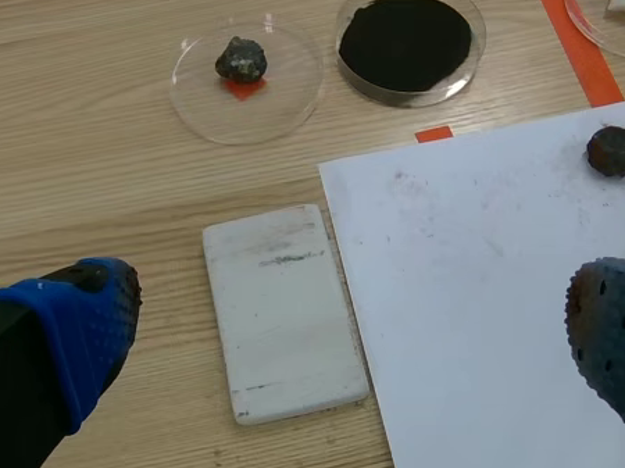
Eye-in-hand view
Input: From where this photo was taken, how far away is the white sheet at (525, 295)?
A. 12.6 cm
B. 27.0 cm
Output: B. 27.0 cm
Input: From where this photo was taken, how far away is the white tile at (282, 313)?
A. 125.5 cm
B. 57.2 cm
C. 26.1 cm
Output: C. 26.1 cm
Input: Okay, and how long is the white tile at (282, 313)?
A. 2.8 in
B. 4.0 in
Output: B. 4.0 in
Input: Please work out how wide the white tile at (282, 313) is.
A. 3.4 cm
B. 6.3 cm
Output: B. 6.3 cm
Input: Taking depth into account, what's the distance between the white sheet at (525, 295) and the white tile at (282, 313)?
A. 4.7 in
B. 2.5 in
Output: A. 4.7 in
